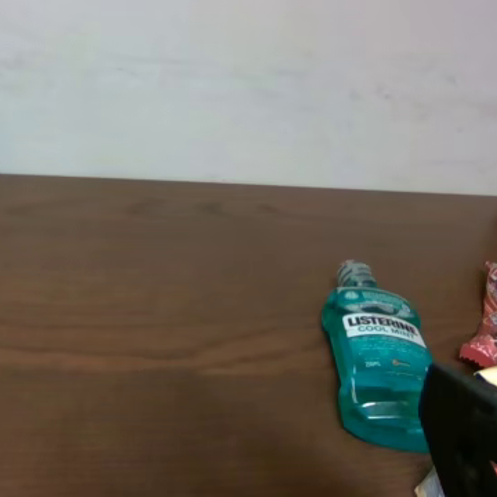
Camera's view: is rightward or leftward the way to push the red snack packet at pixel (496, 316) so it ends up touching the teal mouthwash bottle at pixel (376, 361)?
leftward
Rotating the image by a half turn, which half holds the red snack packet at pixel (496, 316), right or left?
left
